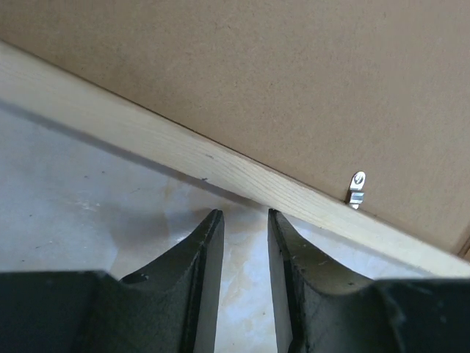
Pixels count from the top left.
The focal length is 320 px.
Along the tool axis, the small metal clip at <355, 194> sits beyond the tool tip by 0.8 in.
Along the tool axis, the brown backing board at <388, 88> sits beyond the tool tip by 1.9 in.
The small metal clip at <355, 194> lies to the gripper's right.
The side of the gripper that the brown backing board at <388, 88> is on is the right.
